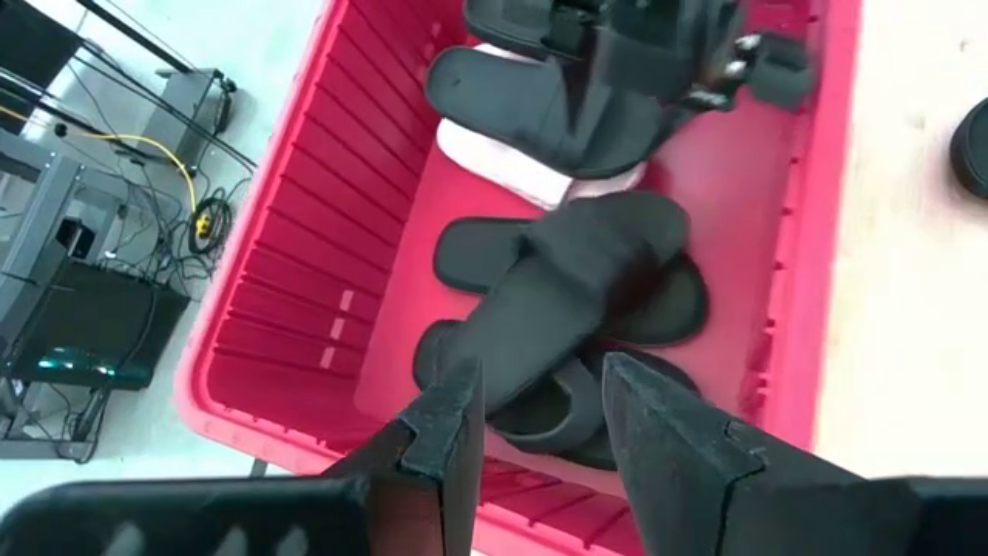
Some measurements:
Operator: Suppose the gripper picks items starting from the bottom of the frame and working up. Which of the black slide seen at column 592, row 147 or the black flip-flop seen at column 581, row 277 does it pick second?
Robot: the black slide
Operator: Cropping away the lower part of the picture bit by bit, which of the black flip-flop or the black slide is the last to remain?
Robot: the black slide
